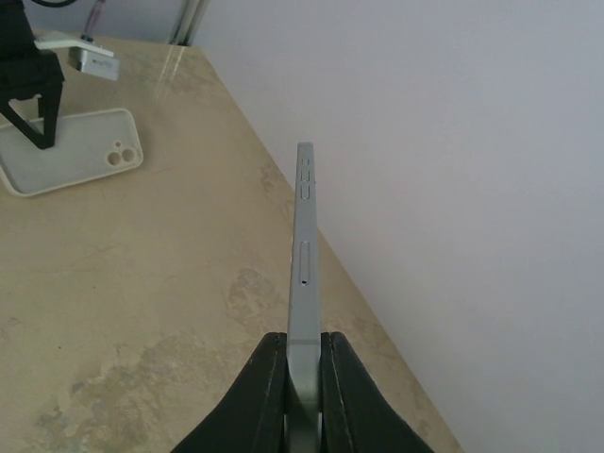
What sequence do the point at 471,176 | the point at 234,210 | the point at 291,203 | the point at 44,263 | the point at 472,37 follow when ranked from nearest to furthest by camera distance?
the point at 44,263 → the point at 472,37 → the point at 471,176 → the point at 234,210 → the point at 291,203

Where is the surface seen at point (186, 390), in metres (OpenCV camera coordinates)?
(-0.121, 0.173, 0.383)

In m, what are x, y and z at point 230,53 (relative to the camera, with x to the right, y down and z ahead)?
(-0.130, -0.310, 0.667)

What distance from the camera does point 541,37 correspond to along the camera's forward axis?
365 millimetres

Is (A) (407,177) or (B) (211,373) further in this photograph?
(A) (407,177)

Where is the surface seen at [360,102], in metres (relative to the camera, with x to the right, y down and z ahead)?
(0.081, -0.171, 0.518)

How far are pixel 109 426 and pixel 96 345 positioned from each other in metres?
0.07

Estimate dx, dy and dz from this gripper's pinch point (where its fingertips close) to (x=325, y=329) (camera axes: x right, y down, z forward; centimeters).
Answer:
(3.2, 11.6, 42.9)

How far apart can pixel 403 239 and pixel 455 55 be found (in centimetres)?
24.3

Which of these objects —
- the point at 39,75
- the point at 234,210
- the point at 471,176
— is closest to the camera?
the point at 39,75

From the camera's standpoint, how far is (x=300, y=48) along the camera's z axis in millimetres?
563

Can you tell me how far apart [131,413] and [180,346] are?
7.8 centimetres

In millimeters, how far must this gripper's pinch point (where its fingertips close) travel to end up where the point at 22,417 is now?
335

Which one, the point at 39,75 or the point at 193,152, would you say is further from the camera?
the point at 193,152

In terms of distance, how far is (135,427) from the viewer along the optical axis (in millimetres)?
341

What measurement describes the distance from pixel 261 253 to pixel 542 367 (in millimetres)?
386

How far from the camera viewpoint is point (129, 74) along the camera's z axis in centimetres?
57.9

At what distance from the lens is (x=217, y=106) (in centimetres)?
65.6

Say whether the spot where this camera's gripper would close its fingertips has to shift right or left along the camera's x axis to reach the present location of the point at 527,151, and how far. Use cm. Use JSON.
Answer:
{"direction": "right", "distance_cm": 24.4}

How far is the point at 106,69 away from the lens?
1.284 ft

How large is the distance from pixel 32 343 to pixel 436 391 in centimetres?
52.2

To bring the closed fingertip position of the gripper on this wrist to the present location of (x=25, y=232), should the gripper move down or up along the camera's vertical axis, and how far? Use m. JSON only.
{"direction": "up", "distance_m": 0.025}

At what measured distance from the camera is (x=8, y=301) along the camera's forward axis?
13.30 inches

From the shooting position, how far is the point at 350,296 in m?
0.59

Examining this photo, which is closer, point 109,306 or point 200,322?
point 109,306

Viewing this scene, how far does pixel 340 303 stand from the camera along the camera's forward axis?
568 mm

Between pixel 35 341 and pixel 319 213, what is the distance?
41.7 centimetres
